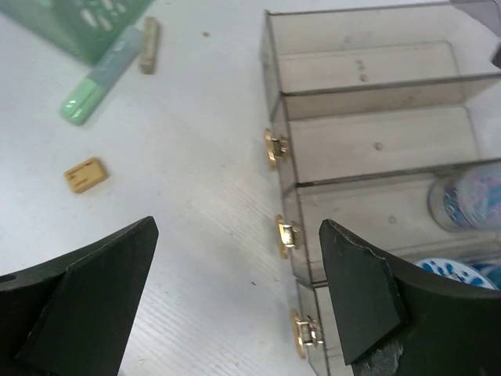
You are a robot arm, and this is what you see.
### Is a right pan the correct fix for the tan eraser being off-centre?
no

### If air were blown at the tan eraser from the photo's middle outward, which way would the tan eraser be pushed, right or left?
left

